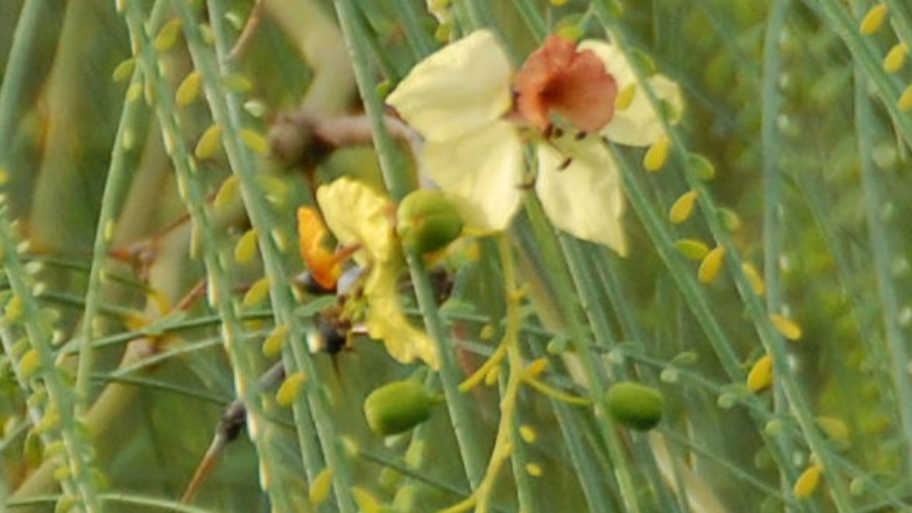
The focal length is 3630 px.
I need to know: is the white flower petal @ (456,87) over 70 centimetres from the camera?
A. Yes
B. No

B

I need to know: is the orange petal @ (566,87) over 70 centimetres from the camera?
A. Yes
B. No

B

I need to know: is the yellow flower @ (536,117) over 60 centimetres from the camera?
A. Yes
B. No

B

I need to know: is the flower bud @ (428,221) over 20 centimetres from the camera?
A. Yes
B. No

A

